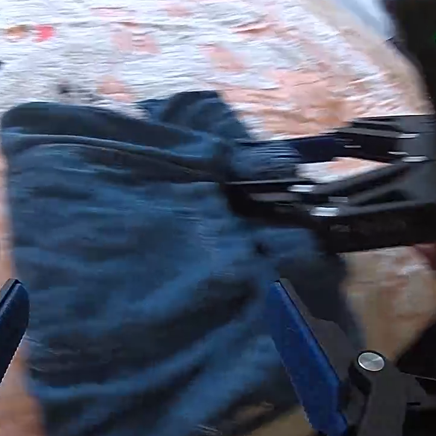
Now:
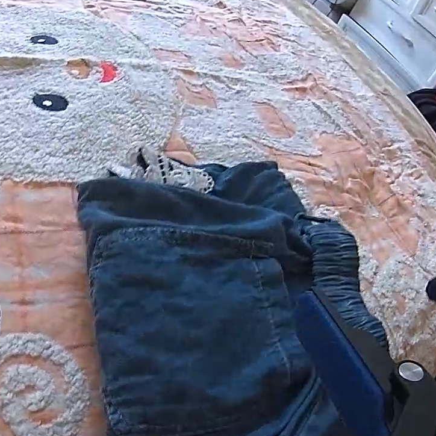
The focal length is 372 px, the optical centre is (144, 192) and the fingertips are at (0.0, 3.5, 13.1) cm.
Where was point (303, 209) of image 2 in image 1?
[249, 132]
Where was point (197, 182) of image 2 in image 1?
[128, 111]
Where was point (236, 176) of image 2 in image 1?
[172, 106]
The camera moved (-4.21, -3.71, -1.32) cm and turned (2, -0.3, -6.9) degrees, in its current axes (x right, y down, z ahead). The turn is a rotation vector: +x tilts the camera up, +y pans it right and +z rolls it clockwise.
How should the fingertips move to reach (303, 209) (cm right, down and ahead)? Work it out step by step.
Same point in image 1: (249, 132)
Lens distortion: large, but it has little effect on this depth
Without the rotation = (249, 132) rotated by (-2, 0.3, 6.9) degrees = (256, 158)
Shift in y = 158 - 209 = -51 px
Pixels from centre = 158 - 192 = -34 px
Depth = (focal length * move down - pixels from centre * move ahead) / shift = (372 * (-3.71) - (-34) * (-1.32)) / (-51) = (-1380.12 - 44.88) / (-51) = -1425 / (-51) = 27.9 cm
Right of the camera ~ 12.8 cm
Down from the camera ~ 1.3 cm
Offset = (right, down, depth) - fingertips = (12.8, 1.3, 27.9) - (0.0, 3.5, 13.1) = (12.8, -2.2, 14.8) cm
Would the fingertips close on that exact spot? no
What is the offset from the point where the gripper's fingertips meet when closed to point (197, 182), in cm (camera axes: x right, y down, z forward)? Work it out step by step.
Same point in image 1: (128, 111)
Lens distortion: small
Without the rotation = (128, 111) rotated by (-2, 0.3, 6.9) degrees = (139, 123)
Shift in y = 123 - 182 = -59 px
Pixels from centre = 123 - 192 = -69 px
Depth = (focal length * move down - pixels from centre * move ahead) / shift = (372 * (-3.71) - (-69) * (-1.32)) / (-59) = (-1380.12 - 91.08) / (-59) = -1471.2 / (-59) = 24.9 cm
Right of the camera = (x - centre x) * depth / focal length = (197 - 144) * 24.9 / 372 = 3.5 cm
Down from the camera = (y - centre y) * depth / focal length = (182 - 192) * 24.9 / 372 = -0.7 cm
Offset = (right, down, depth) - fingertips = (3.5, -0.7, 24.9) - (0.0, 3.5, 13.1) = (3.5, -4.2, 11.8) cm
Would the fingertips close on that exact spot? no
